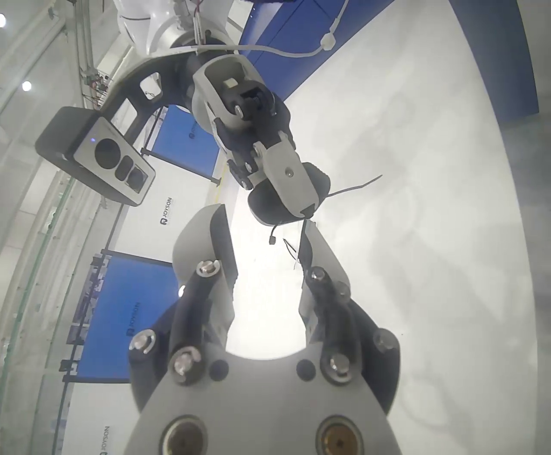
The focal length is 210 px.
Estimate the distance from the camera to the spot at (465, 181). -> 0.6 ft.
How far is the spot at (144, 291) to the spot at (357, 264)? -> 10.0 ft.
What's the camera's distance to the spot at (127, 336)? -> 8.1 ft.
